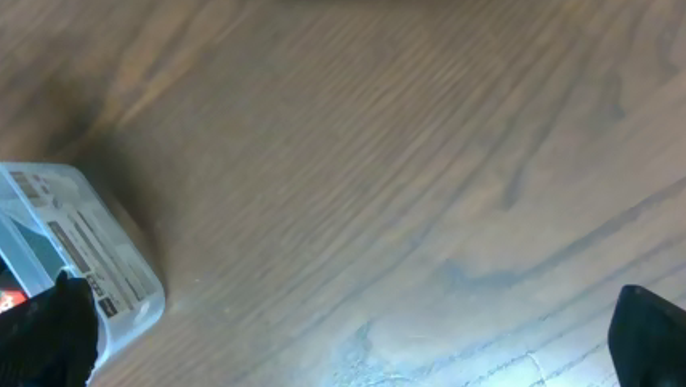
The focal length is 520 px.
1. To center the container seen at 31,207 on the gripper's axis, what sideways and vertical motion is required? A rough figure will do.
15cm left, 6cm down
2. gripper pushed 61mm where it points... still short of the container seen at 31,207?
Yes
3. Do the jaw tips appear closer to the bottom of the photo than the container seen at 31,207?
Yes
